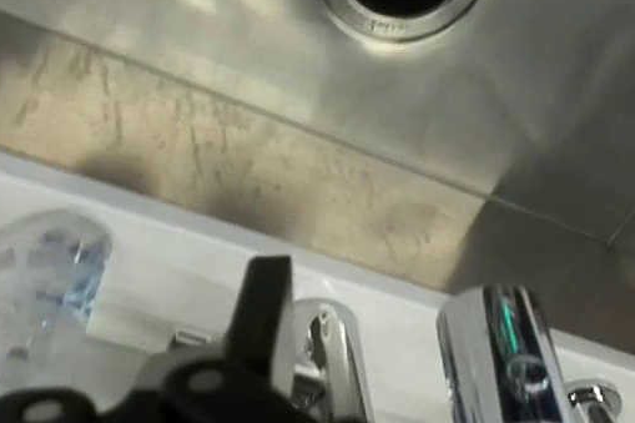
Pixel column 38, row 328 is 2 inches above the work surface.
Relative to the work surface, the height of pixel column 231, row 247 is 0 inches.
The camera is 15 inches above the work surface.
